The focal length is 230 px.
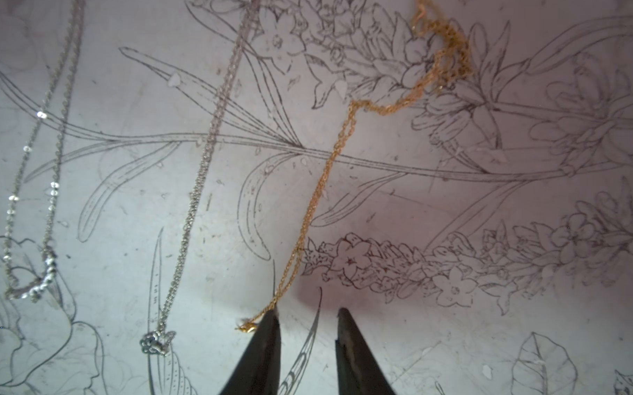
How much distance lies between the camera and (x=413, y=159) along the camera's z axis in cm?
10.4

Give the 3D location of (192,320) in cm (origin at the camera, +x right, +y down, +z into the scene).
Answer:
(-6.2, 5.7, 11.6)

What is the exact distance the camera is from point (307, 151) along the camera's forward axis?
10.2 centimetres

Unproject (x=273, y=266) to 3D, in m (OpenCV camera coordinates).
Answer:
(-0.021, 0.030, 0.112)

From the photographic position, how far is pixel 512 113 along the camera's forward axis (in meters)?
0.102

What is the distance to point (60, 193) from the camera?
102 millimetres

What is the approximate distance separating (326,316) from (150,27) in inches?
5.57

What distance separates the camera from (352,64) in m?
0.096

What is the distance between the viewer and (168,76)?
94 millimetres

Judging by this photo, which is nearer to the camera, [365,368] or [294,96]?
[365,368]

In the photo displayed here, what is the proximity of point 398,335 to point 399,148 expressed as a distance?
0.281 ft

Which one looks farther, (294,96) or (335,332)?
(335,332)

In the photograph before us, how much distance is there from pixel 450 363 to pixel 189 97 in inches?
6.76

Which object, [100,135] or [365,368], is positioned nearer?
[365,368]

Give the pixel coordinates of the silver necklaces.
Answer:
[202, 167]

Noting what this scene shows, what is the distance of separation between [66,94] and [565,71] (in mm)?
209

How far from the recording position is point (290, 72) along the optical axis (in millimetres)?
96

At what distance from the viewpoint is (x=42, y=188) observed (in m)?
0.101
